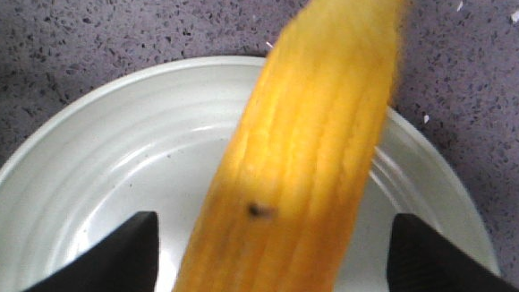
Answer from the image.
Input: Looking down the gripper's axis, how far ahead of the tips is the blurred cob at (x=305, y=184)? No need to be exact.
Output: Still 2 cm.
